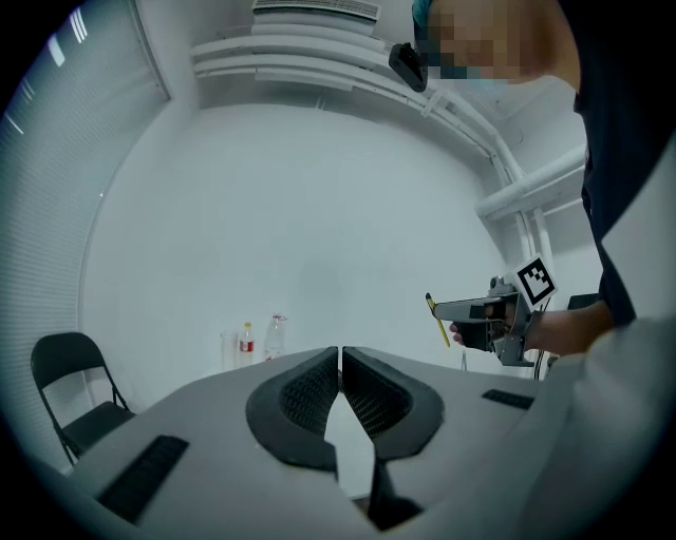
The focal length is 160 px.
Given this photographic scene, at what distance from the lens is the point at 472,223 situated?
1265 mm

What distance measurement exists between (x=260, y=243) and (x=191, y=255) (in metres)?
0.390

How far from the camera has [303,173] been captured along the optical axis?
35.55 inches

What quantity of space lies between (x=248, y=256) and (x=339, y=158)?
0.892 m

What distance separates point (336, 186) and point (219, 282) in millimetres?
866

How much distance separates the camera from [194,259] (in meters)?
0.662

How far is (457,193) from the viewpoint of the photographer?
1.289m

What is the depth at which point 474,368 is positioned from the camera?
1002 mm

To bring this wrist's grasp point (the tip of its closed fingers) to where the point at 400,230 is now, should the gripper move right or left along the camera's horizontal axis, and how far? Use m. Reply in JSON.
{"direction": "right", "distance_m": 0.396}

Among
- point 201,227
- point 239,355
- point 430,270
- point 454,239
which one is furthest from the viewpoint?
point 454,239

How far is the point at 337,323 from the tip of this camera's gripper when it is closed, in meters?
0.717

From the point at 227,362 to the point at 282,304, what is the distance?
1.270 ft

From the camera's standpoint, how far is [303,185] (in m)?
0.887

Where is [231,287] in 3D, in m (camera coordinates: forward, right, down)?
(0.693, -0.528, 0.087)

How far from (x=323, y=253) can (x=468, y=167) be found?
2268mm

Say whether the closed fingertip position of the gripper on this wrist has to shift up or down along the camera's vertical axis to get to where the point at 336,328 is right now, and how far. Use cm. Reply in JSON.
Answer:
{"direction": "down", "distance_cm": 24.8}

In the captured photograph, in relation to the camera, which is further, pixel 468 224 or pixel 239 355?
pixel 468 224

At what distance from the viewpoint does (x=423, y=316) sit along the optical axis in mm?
929

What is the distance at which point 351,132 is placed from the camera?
1.085m

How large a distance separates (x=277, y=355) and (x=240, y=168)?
1100 mm

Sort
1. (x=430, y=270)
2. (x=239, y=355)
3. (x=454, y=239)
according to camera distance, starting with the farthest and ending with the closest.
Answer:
(x=454, y=239)
(x=430, y=270)
(x=239, y=355)

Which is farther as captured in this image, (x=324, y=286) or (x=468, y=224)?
(x=468, y=224)

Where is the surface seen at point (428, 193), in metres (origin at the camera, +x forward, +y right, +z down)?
(1.153, 0.738, -0.637)

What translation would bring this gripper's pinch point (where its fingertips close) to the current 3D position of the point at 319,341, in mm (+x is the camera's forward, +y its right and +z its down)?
(645, -108, 306)

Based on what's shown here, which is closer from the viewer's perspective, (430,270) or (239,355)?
(239,355)

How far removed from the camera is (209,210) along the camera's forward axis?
2.373 ft

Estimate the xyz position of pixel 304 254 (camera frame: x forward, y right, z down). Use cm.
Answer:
(81.3, -18.1, -7.9)
